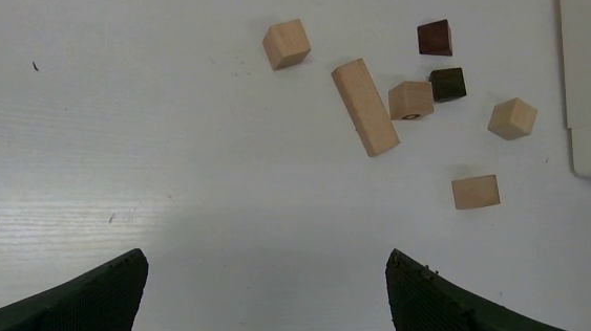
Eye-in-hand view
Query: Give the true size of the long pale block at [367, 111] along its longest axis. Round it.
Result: 9 cm
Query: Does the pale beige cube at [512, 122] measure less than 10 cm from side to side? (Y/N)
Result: Y
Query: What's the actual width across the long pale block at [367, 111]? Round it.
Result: 3 cm
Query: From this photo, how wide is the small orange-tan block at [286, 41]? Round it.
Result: 4 cm
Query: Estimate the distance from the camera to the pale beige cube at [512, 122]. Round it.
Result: 41 cm
